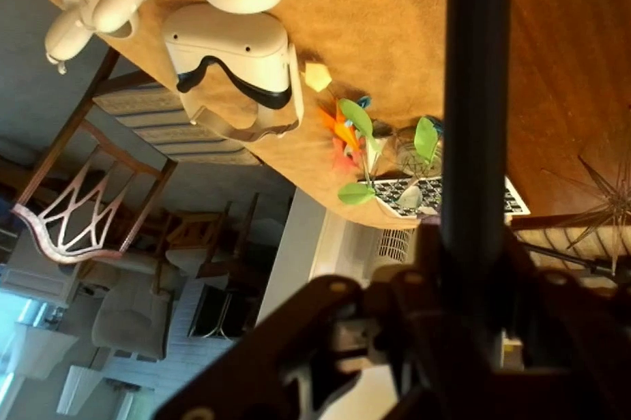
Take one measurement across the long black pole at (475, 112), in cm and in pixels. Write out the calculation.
True size ~ 1.7 cm
Endpoints: (444, 112), (508, 114)
Size in pixels = sqrt((508 - 444)**2 + (114 - 112)**2) = 64 px
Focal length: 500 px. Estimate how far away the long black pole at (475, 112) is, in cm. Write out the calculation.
Distance = focal length * true size / size in pixels = 500 * 1.7 / 64 = 13.3 cm
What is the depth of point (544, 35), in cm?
60.6
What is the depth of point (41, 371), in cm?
351.8
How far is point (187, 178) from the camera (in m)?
2.920
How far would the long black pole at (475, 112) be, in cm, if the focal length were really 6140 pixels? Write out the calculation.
Distance = focal length * true size / size in pixels = 6140 * 1.7 / 64 = 163.1 cm
